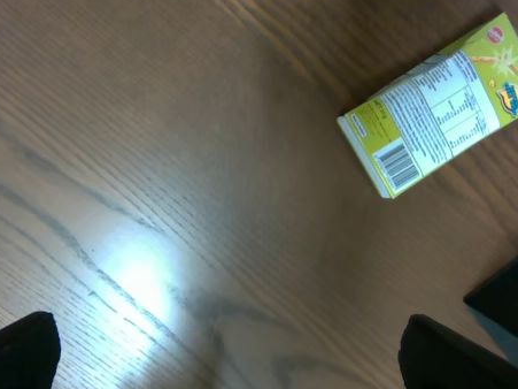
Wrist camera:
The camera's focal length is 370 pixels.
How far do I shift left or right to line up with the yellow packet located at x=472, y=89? 192 mm right.
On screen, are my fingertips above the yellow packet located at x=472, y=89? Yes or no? No.
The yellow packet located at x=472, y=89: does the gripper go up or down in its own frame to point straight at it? Up.
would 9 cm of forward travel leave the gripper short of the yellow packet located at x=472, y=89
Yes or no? Yes.
